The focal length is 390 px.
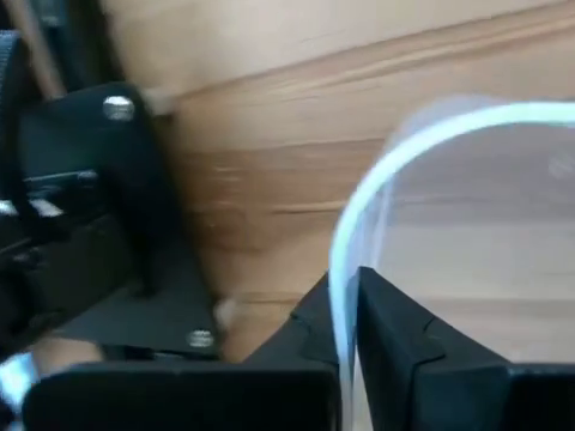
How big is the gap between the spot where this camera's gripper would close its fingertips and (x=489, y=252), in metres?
0.07

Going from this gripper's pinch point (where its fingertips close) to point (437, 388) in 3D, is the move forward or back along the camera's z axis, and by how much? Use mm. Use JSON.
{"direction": "back", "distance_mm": 59}

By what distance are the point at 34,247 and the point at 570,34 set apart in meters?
0.19

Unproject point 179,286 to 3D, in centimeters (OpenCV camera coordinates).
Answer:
(-5.0, 3.3, 18.6)

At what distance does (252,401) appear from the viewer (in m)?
0.04

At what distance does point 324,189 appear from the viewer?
0.17 m

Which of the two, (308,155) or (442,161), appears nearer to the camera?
(442,161)

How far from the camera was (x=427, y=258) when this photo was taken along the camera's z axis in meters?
0.16

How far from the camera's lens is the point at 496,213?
0.450 feet

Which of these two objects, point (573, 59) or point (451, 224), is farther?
point (451, 224)

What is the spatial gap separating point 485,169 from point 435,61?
42 millimetres

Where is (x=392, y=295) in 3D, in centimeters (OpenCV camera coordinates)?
(2.3, 1.7, 8.3)

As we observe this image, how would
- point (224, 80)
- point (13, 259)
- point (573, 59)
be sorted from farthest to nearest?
point (224, 80) > point (13, 259) > point (573, 59)

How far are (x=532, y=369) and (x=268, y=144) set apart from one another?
5.77 inches

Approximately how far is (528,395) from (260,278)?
0.17 m

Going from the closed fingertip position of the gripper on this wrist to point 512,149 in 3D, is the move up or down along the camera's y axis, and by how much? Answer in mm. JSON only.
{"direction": "up", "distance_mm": 43}

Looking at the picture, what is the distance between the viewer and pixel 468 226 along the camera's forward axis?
0.471ft

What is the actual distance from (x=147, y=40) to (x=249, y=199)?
0.08 m

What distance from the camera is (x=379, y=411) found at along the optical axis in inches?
3.06

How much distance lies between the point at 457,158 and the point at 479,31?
42mm

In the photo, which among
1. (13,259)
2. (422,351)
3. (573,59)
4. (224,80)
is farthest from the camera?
(224,80)

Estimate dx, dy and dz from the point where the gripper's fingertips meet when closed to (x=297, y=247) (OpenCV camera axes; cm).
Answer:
(-1.5, -0.5, 7.5)

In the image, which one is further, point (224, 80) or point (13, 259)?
point (224, 80)

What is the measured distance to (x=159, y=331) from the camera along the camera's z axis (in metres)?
0.20

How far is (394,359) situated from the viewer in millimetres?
66

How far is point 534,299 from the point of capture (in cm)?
14.2

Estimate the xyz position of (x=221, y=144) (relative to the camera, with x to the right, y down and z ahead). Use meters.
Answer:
(-0.030, -0.032, 0.180)
